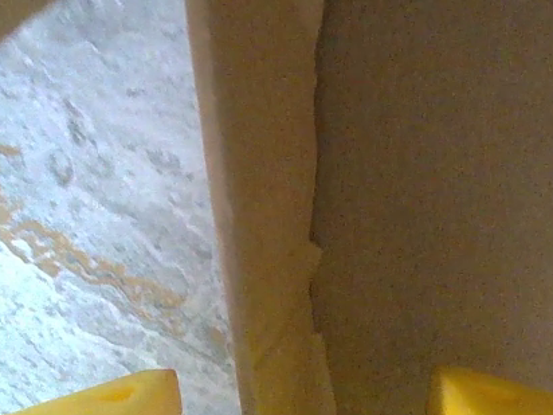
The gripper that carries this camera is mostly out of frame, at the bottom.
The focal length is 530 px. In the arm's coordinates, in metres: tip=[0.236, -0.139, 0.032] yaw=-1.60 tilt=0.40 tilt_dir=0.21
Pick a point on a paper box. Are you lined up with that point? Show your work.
Paper box: pixel (501, 173)
Where the gripper would land: (306, 370)
Gap right in the image ≈ 0.038 m
Gap up in the image ≈ 0.039 m
Image right, in the arm's axes = (cos(yaw), sin(yaw)) = (cos(-1.60), sin(-1.60)) = (-0.029, -1.000)
Image up, in the arm's axes = (-sin(yaw), cos(yaw)) = (1.000, -0.029)
Move = gap right * image right + gap up * image up = 0.038 * (-0.029, -1.000) + 0.039 * (1.000, -0.029) = (0.038, -0.039) m
Target = tip + move = (0.236, -0.139) + (0.038, -0.039) = (0.274, -0.178) m
Length of the move = sqrt(0.038^2 + (-0.039)^2) = 0.054 m
Lined up (within 0.02 m)? 0.054 >= 0.02, so no
